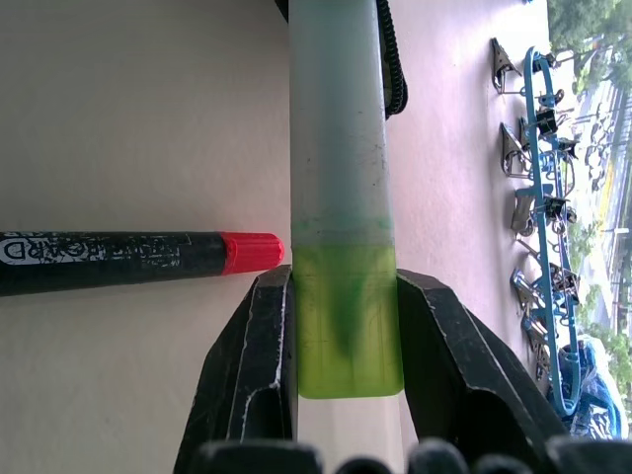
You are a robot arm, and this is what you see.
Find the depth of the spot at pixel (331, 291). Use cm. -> About 8.5 centimeters.
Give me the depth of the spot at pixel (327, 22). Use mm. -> About 93 millimeters.
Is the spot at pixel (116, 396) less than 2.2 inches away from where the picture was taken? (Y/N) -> N.
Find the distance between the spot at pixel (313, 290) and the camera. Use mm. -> About 86 millimeters.
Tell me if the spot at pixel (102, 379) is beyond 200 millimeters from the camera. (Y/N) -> N.
